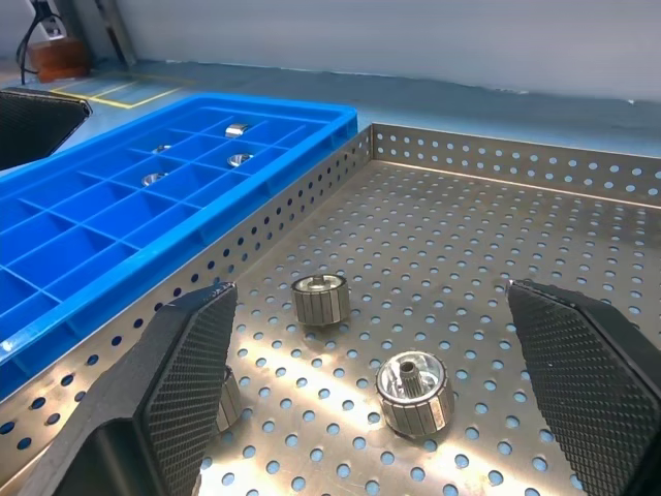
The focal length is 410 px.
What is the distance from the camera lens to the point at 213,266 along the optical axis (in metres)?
0.293

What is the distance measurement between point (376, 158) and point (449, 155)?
8.4 cm

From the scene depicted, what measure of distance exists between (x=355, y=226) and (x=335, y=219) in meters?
0.023

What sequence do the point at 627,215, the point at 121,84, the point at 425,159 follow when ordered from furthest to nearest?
the point at 121,84 > the point at 425,159 > the point at 627,215

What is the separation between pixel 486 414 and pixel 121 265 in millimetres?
224

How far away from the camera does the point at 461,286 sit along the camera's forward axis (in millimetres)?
288

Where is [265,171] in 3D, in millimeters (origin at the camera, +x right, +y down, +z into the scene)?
(-47, -64, 333)

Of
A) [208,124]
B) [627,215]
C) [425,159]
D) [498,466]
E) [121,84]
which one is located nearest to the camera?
[498,466]

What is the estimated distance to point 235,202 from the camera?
30.2cm

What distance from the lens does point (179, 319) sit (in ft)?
0.244

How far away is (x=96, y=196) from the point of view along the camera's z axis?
39.0cm

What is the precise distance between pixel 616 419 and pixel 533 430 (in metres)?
0.163

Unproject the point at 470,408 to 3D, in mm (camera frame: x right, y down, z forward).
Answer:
(78, 85, 216)

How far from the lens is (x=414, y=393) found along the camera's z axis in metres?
0.196

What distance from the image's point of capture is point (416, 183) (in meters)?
0.411

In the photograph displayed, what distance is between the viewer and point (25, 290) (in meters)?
0.283

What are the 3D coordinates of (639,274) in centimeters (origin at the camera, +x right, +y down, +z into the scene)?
(21.9, 1.7, 27.9)

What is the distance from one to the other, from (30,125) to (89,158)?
322 millimetres

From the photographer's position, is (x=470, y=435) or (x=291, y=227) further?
(x=291, y=227)

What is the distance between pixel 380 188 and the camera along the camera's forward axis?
410mm

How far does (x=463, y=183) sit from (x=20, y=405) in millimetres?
378

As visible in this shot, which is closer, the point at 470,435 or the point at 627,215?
the point at 470,435

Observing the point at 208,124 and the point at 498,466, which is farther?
the point at 208,124
